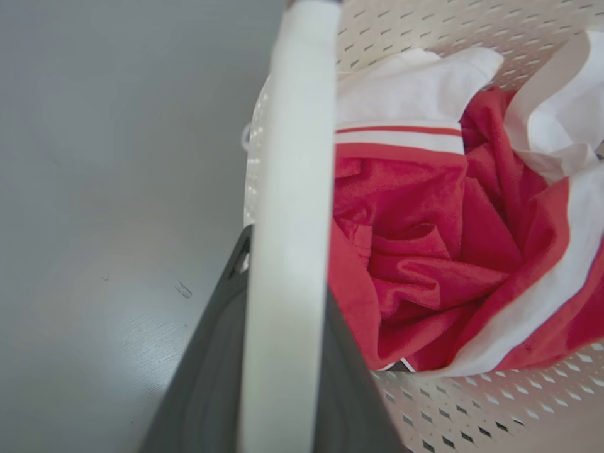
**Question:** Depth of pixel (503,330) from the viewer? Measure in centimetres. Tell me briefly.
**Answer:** Measured from the camera, pixel (503,330) is 15.4 cm away.

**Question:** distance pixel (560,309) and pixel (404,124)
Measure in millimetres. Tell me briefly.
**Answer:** A straight line from pixel (560,309) to pixel (404,124) would be 114 mm long.

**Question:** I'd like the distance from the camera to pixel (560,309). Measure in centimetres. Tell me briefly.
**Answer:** The depth of pixel (560,309) is 15.9 cm.

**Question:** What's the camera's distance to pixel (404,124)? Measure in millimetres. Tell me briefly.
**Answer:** The camera sees pixel (404,124) at a depth of 154 mm.

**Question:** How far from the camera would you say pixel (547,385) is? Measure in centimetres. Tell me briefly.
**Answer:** In camera coordinates, pixel (547,385) has a depth of 18.7 cm.

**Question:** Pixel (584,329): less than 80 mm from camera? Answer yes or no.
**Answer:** no

